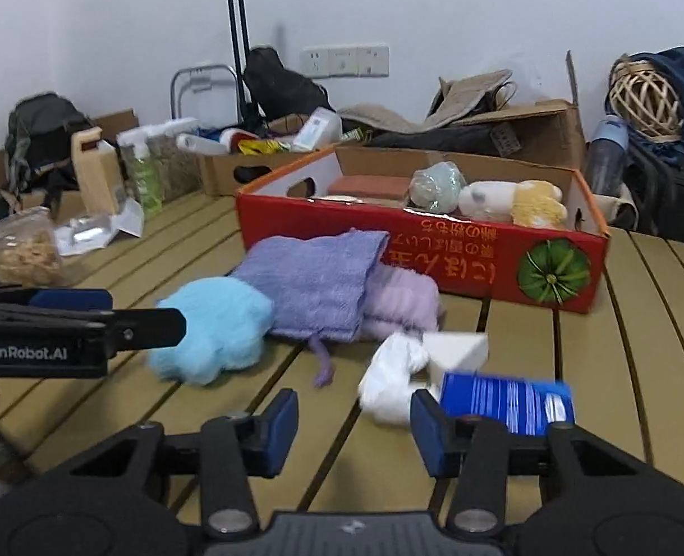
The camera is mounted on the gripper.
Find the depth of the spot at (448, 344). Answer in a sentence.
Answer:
Judging by eye, the spot at (448, 344) is 24.1 centimeters from the camera.
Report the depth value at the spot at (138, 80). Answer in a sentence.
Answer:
From the viewpoint of this photo, the spot at (138, 80) is 129.6 centimeters away.
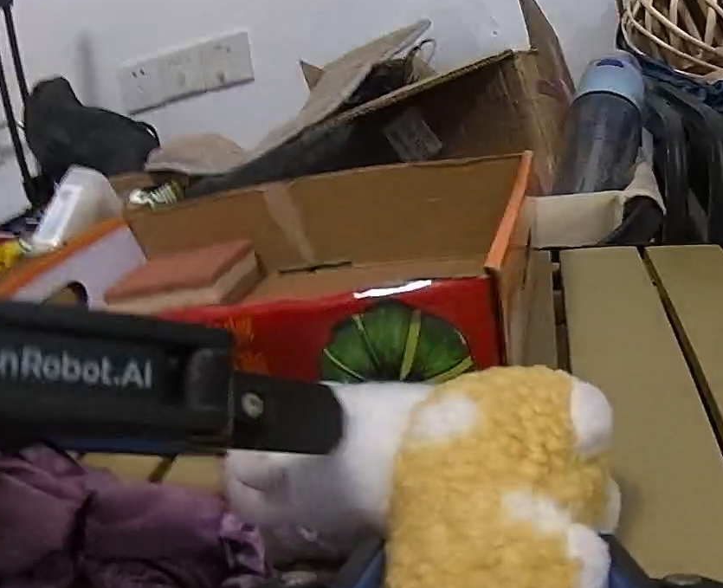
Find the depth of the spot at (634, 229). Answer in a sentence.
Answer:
Judging by eye, the spot at (634, 229) is 44.1 centimeters from the camera.
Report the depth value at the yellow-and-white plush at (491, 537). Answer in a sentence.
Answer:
From the viewpoint of this photo, the yellow-and-white plush at (491, 537) is 10.8 centimeters away.
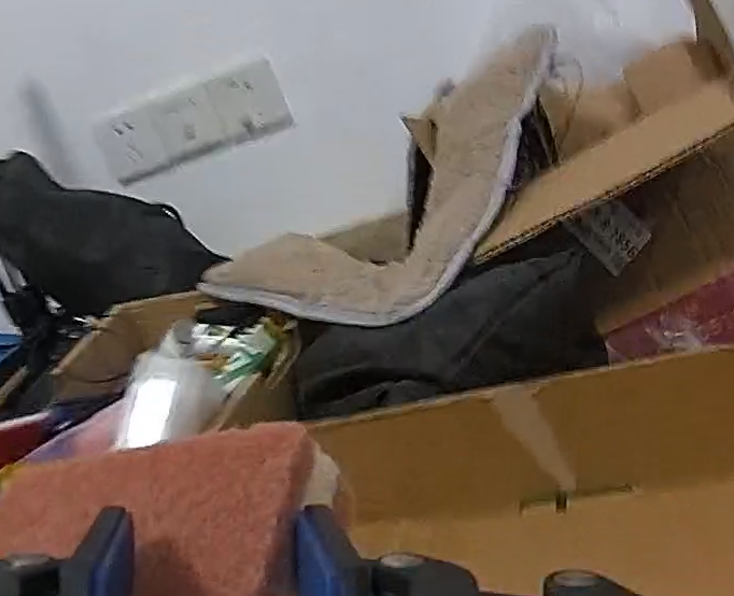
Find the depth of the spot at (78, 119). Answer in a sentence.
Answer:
Judging by eye, the spot at (78, 119) is 99.1 centimeters from the camera.
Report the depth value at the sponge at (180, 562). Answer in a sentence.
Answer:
From the viewpoint of this photo, the sponge at (180, 562) is 14.0 centimeters away.
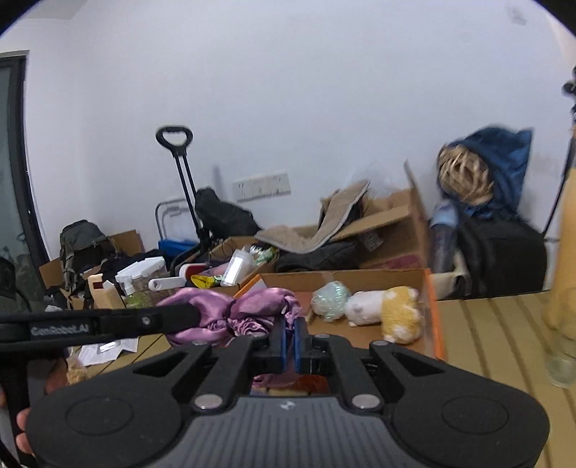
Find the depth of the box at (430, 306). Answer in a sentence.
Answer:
Judging by eye, the box at (430, 306) is 31.7 centimeters from the camera.
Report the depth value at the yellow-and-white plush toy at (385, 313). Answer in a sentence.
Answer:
From the viewpoint of this photo, the yellow-and-white plush toy at (385, 313) is 36.3 centimeters away.
